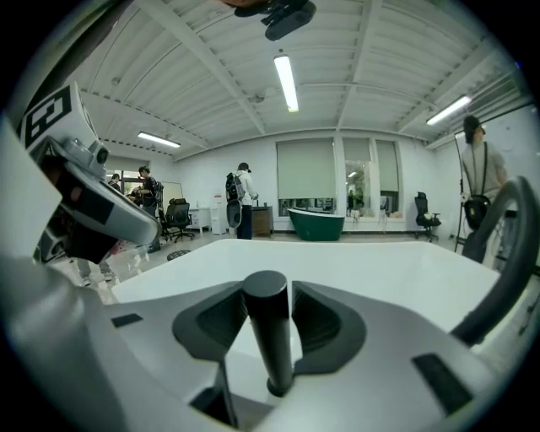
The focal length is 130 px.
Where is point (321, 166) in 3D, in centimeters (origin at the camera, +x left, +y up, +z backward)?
(-131.2, 137.9, -309.0)

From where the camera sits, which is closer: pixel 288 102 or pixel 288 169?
pixel 288 102

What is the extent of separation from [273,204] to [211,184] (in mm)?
2160

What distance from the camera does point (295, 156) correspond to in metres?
3.203

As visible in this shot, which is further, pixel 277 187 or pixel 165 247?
pixel 277 187

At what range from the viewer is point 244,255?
773mm

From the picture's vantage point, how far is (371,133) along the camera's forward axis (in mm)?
2530

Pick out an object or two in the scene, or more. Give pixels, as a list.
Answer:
- shower handle (268,330)

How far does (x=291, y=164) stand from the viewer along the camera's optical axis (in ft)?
10.675

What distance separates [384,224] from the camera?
270.2 centimetres

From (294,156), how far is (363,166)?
6.080ft

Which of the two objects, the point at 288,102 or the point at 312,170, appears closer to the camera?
the point at 288,102

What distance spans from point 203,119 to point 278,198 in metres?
2.772

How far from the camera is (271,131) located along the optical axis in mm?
2979

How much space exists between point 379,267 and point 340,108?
317.5cm

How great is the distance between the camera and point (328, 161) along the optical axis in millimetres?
3024

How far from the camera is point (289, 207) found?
3.434 meters

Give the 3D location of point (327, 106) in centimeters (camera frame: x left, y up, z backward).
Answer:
(-121.8, 242.0, -208.2)
